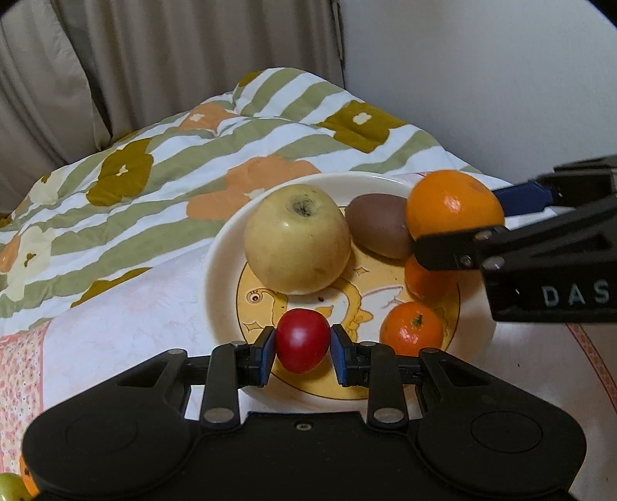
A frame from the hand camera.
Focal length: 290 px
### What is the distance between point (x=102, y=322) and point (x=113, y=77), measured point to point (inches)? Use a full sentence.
As the crow flies, point (x=102, y=322) to point (x=113, y=77) is 41.7 inches.

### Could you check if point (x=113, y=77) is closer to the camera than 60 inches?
yep

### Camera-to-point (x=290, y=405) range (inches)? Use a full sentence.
The camera sees point (x=290, y=405) at a depth of 5.2 inches.

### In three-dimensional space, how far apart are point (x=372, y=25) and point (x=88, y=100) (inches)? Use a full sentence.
In the real scene, point (x=372, y=25) and point (x=88, y=100) are separated by 41.5 inches, point to point.

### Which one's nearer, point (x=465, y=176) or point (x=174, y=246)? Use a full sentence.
Out of point (x=465, y=176) and point (x=174, y=246), closest to the camera is point (x=465, y=176).

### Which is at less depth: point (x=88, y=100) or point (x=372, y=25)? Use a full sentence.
From the camera's viewpoint, the closer of point (x=88, y=100) and point (x=372, y=25) is point (x=88, y=100).

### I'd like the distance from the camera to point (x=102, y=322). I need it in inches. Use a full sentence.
The estimated depth of point (x=102, y=322) from the camera is 8.3 inches.

